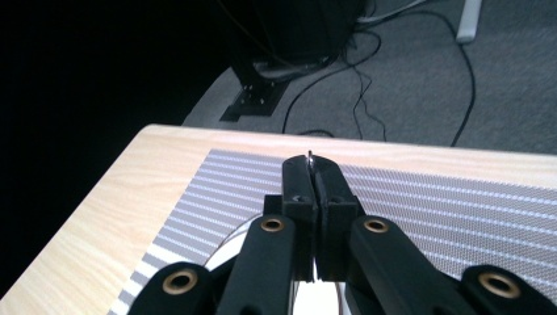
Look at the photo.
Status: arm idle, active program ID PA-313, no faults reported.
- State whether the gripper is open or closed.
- closed
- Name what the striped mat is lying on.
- a light wooden table
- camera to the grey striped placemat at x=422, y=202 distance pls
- about 0.257 meters
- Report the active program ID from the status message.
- PA-313
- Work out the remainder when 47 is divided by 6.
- 5
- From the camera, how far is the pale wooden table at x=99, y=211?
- about 0.437 meters
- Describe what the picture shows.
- A black gripper is above a pale wooden table with a grey striped mat and a round white object on it, with dark cables on the grey floor beyond.
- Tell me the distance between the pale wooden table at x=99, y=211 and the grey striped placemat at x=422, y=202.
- about 0.446 meters
